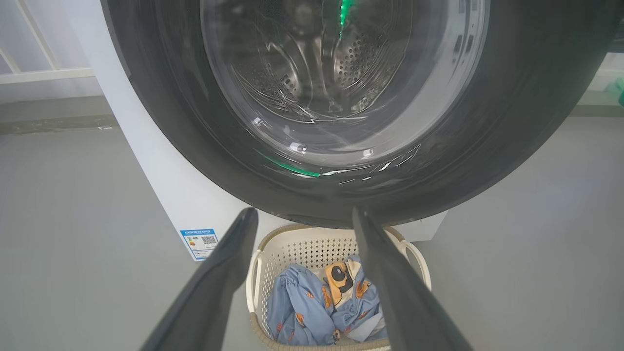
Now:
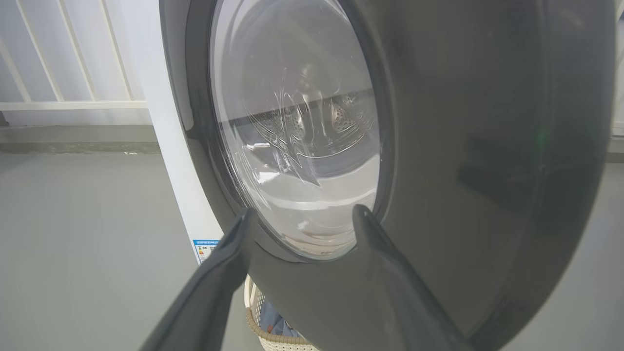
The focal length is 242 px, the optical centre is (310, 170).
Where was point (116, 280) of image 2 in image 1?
[101, 276]
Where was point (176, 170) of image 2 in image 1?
[146, 151]
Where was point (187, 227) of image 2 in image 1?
[171, 217]
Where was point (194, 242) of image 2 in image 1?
[182, 232]
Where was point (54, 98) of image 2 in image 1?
[9, 70]
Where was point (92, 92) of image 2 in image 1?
[51, 59]
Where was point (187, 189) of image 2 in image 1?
[165, 174]
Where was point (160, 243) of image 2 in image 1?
[146, 229]
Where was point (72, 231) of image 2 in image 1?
[47, 222]
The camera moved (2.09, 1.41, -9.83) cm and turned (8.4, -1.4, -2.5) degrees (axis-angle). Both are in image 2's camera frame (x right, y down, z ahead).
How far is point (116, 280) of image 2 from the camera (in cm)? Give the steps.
Same point in image 1: (101, 276)
Lens distortion: too large to triangulate
Estimated depth ≈ 59.3 cm
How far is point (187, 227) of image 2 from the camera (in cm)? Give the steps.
Same point in image 1: (171, 217)
Lens distortion: small
Corrected for the turn = (171, 217) rotated by (-8.4, 1.4, 2.5) degrees = (171, 248)
Parallax in y = 248 - 227 = 21 px
Pixels from centre = 248 - 170 = 78 px
Depth = (focal length * move down - pixels from centre * move ahead) / parallax = (242 * 1.41 - 78 * (-9.83)) / 21 = (341.22 - (-766.74)) / 21 = 1107.96 / 21 = 52.8 cm
